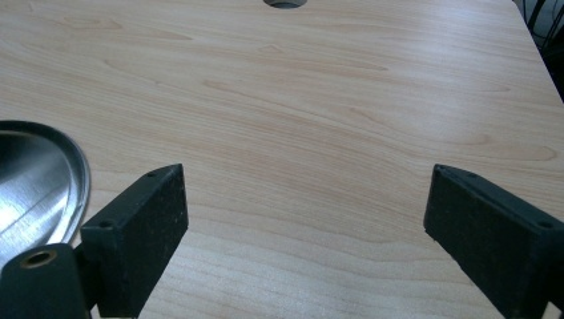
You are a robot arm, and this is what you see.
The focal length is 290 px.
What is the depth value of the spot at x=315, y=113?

211 millimeters

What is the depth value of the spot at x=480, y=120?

212 millimeters

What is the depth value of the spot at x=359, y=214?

165 millimeters

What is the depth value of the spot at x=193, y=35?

265 millimeters

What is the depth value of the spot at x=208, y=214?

163 millimeters

